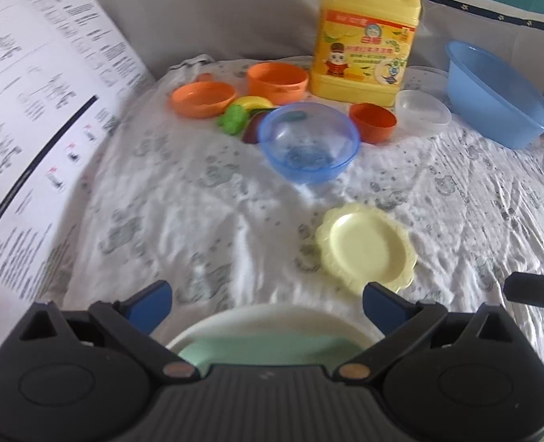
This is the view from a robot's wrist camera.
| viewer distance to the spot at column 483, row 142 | 407 mm |
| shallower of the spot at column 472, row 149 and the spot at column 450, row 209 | the spot at column 450, row 209 |
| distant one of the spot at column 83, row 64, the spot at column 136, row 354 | the spot at column 83, row 64 |
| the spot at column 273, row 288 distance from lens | 237 mm |
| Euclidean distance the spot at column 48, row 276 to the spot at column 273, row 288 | 237 mm |
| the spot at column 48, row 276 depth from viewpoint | 248 mm |
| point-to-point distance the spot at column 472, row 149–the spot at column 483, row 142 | 44 mm |
